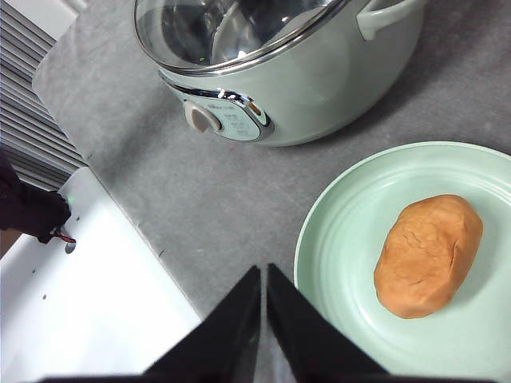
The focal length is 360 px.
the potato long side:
9.0 cm
